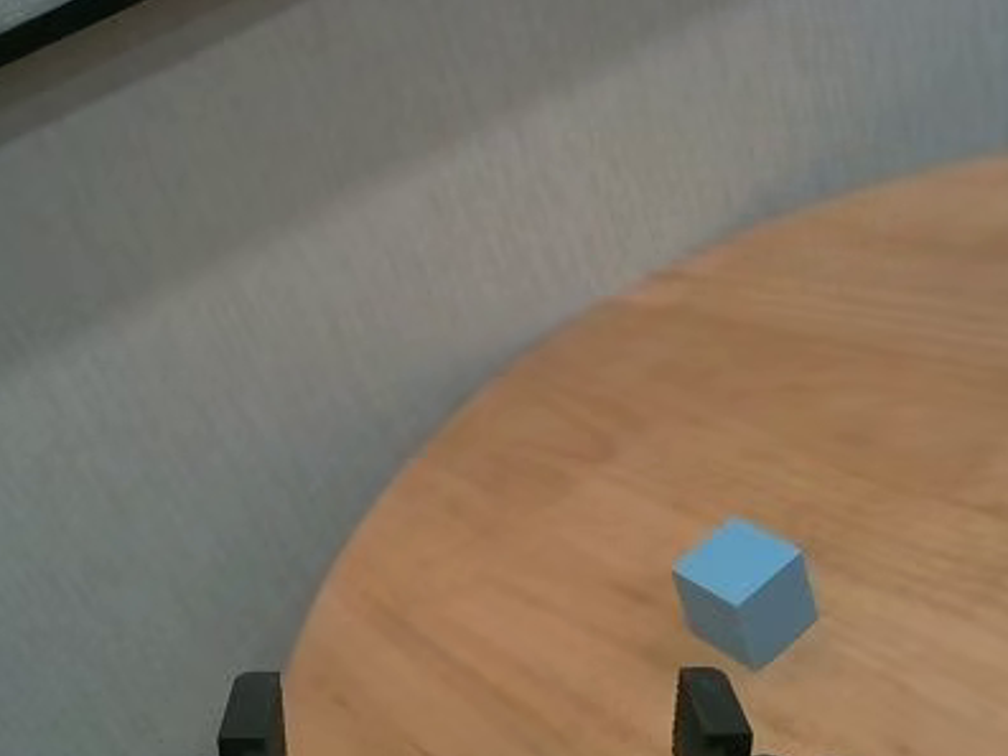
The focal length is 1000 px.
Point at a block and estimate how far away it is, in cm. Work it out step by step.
Pixel: (742, 584)
Endpoints: (697, 635), (796, 547)
Size in pixels = √((796 − 697)² + (635 − 547)²) = 132 px
True size ≈ 4.5 cm
Depth = focal length × true size ÷ size in pixels = 1000 × 4.5 ÷ 132 = 34.1 cm
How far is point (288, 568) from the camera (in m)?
0.56
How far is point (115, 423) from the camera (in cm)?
49.3
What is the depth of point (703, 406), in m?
0.45
